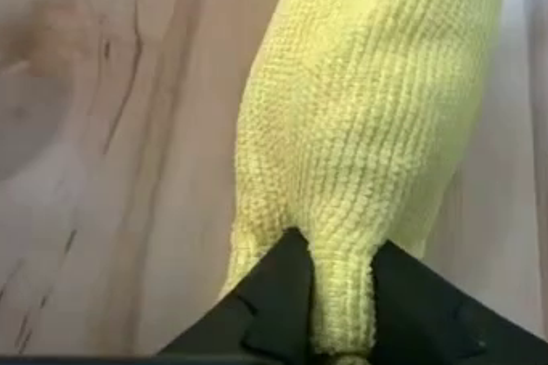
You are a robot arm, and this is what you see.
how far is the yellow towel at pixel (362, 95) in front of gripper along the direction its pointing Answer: 6 millimeters
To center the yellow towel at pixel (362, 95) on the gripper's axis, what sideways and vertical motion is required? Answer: 4 millimeters to the right, then 33 millimeters up
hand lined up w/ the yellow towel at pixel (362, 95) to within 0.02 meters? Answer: No
